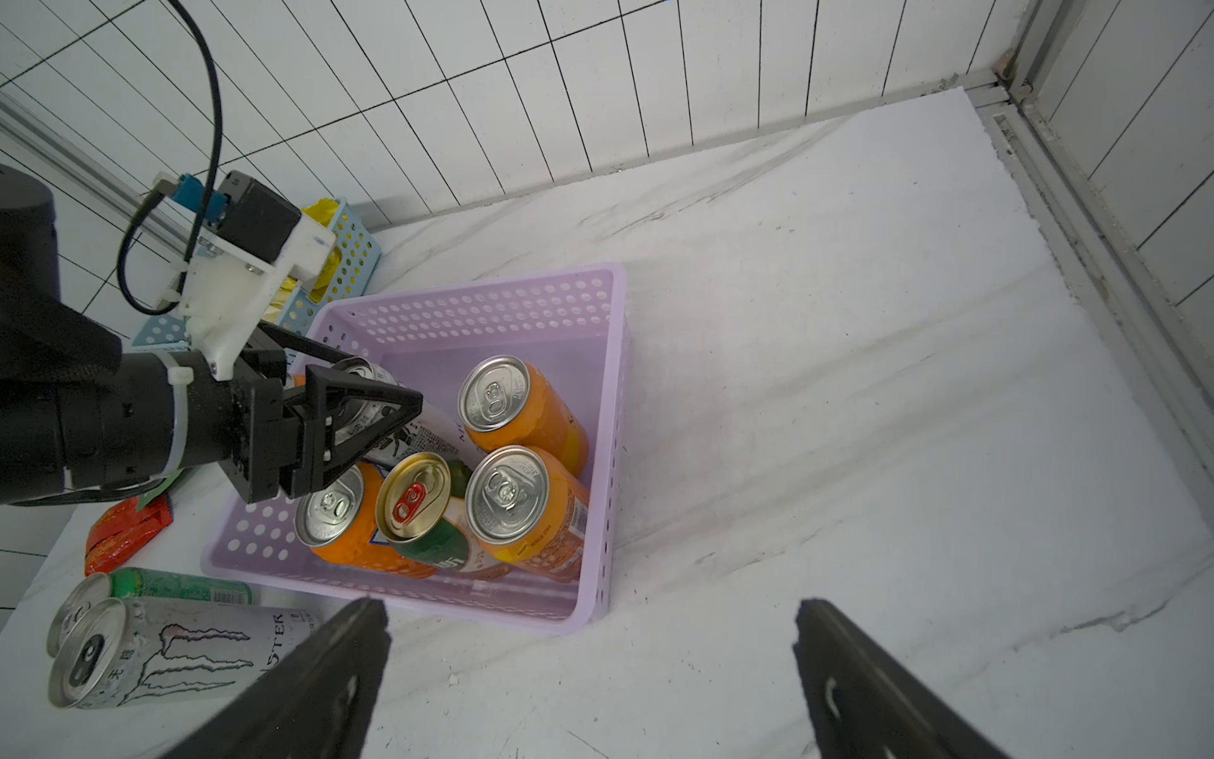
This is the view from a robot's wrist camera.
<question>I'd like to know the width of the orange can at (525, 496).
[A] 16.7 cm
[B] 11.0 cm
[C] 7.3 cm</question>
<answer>C</answer>
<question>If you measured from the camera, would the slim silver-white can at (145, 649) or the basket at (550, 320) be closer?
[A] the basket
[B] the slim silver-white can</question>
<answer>B</answer>
